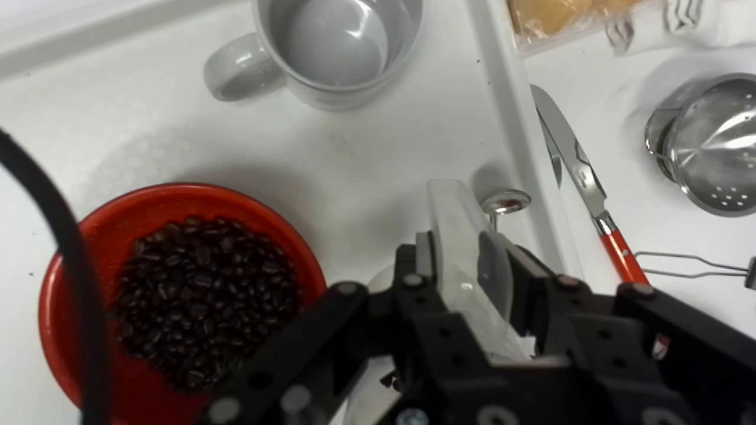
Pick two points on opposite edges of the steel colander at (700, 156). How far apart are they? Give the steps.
Actual size ≈ 8.3 cm
Edges: (700, 86), (700, 206)
Apparent size = 206 - 86 = 120 px
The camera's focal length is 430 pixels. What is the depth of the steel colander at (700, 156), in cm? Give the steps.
Distance from the camera = focal length * actual size / apparent size = 430 * 8.3 / 120 = 29.7 cm
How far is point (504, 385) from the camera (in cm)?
7.9
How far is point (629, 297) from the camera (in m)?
0.12
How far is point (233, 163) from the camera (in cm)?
29.9
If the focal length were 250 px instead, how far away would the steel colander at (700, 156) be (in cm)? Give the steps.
Distance from the camera = focal length * actual size / apparent size = 250 * 8.3 / 120 = 17.3 cm
